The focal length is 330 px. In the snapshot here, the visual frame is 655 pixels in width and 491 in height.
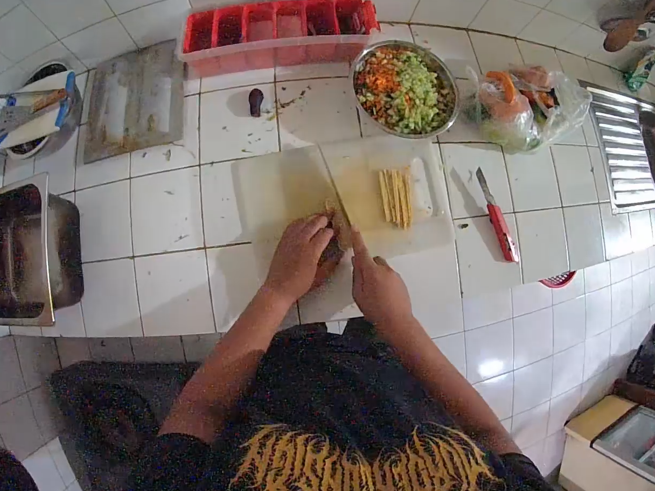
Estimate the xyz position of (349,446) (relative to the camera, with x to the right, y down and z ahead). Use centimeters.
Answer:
(1.8, 18.2, 25.8)

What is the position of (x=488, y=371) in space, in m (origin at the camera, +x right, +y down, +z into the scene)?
(0.838, 0.668, 1.500)

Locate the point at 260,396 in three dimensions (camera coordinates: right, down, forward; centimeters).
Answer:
(-7.5, 16.8, 33.5)

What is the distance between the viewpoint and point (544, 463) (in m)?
1.390

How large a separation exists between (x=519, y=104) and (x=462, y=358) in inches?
52.25

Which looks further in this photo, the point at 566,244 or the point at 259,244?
the point at 566,244

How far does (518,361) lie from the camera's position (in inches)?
60.00

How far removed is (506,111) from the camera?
524 mm

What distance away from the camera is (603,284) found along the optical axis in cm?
156.0

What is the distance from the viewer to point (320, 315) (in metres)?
0.564

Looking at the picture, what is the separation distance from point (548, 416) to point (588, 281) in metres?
0.867

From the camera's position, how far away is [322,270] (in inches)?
22.19

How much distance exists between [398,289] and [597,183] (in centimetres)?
65.4

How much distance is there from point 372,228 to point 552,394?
1.834 meters

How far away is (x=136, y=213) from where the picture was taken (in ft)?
1.851

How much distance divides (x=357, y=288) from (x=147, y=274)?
0.390 m

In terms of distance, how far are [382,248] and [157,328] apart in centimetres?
44.9

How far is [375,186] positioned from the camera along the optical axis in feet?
1.934

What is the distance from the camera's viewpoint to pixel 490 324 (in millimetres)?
1487
